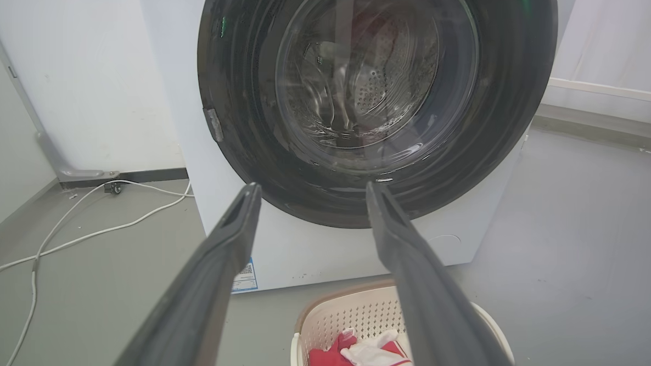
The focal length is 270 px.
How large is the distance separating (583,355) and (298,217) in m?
0.630

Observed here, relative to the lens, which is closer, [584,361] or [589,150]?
[584,361]

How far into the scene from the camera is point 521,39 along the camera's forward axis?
0.359m

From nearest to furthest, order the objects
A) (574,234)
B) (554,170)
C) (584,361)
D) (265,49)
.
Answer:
(265,49) < (584,361) < (574,234) < (554,170)

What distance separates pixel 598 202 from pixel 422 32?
100.4 cm

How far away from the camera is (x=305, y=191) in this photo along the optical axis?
0.456 m

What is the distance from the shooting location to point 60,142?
0.924m

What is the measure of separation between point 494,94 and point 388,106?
0.162 meters

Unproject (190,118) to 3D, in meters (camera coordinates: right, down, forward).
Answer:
(-0.196, -0.094, 0.382)

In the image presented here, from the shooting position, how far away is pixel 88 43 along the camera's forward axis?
76.8 centimetres

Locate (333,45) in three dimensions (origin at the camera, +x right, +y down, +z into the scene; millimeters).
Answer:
(12, -206, 393)

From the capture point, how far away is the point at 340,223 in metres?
0.492

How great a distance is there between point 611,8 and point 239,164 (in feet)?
5.413

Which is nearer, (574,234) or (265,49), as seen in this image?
(265,49)

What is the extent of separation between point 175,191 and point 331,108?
0.835 m

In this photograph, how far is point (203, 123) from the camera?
0.388 m

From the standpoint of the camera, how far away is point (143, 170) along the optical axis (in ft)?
3.468

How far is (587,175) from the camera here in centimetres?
105.4

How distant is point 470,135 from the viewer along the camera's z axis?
0.443 metres

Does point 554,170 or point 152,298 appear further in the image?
point 554,170

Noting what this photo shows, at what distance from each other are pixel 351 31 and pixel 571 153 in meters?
1.375

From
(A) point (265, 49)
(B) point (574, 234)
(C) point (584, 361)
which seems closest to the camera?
(A) point (265, 49)

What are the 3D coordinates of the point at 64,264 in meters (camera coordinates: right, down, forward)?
(-0.748, 0.235, 0.730)
